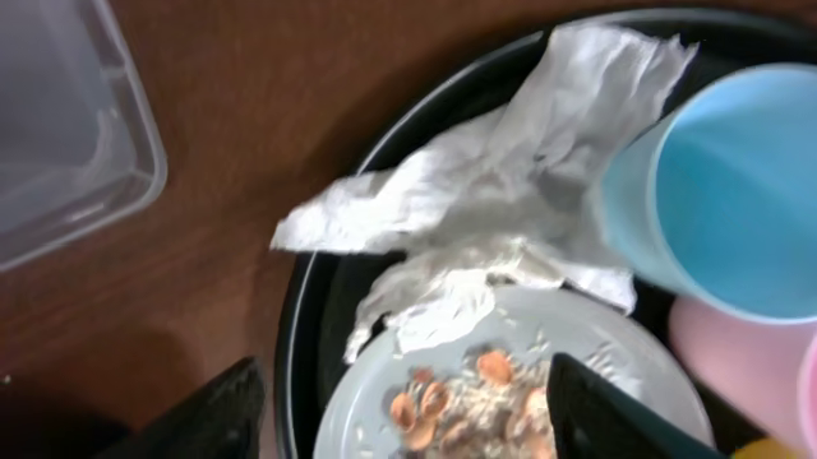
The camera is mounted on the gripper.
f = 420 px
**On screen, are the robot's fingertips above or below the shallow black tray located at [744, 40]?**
below

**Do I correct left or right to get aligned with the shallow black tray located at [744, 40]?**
right

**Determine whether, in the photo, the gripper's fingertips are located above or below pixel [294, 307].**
below

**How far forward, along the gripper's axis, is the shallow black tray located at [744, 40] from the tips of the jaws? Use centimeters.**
about 14.5 centimeters

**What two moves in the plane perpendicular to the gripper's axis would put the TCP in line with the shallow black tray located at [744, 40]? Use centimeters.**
16.0 centimeters to the right; 6.8 centimeters up

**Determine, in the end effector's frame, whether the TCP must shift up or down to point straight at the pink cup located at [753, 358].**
down

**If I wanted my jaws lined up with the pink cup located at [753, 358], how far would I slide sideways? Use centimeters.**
12.3 centimeters to the right

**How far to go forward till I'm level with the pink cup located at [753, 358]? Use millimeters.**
about 40 millimeters

